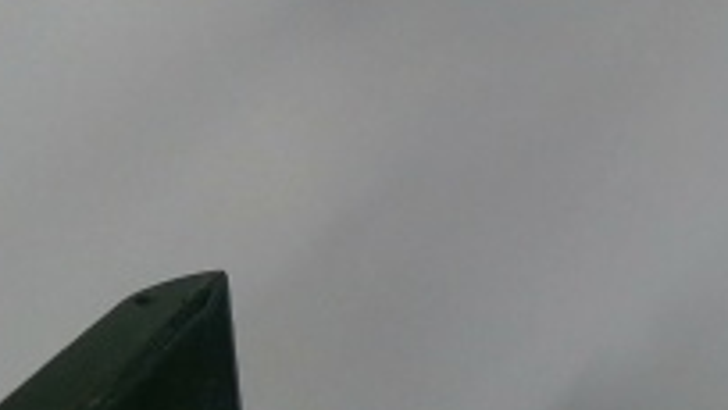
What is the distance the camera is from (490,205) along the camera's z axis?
0.180 metres

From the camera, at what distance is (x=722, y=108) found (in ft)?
0.569

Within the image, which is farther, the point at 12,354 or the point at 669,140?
the point at 12,354

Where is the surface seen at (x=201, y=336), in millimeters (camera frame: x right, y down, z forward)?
(-18, 15, 91)

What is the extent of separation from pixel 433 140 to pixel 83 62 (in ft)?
0.409

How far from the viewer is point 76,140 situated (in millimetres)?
239

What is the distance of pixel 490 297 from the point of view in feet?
0.546

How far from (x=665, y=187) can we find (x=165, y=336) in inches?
4.81

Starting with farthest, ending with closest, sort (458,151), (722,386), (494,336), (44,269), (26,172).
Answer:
(26,172) > (44,269) > (458,151) > (494,336) > (722,386)

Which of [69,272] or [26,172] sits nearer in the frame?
[69,272]

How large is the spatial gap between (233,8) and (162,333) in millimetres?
183

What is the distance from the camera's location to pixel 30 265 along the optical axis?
0.713 ft

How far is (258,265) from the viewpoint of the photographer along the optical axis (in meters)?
0.192

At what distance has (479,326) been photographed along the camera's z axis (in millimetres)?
164

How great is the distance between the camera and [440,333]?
16.6 cm

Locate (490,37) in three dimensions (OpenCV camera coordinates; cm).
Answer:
(3.5, -4.5, 20.9)

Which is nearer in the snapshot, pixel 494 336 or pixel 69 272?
pixel 494 336

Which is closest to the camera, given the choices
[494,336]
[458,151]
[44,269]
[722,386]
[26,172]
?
[722,386]

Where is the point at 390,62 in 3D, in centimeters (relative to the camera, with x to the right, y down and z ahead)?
(0.8, -3.9, 21.6)

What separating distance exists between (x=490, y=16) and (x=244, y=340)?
109 millimetres

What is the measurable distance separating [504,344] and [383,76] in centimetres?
8.7

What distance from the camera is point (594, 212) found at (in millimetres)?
170
